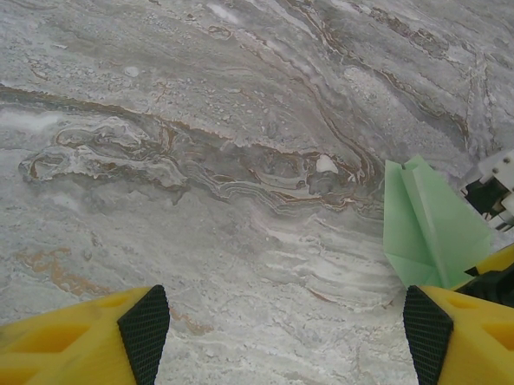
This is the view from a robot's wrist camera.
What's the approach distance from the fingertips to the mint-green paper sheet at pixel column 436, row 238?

Around 0.176 meters forward.

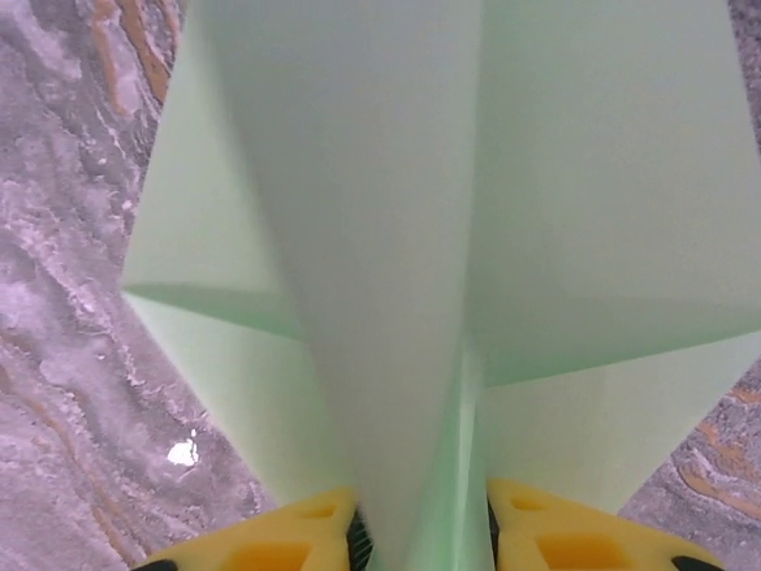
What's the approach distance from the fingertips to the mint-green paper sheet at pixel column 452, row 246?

Around 0.028 meters forward.

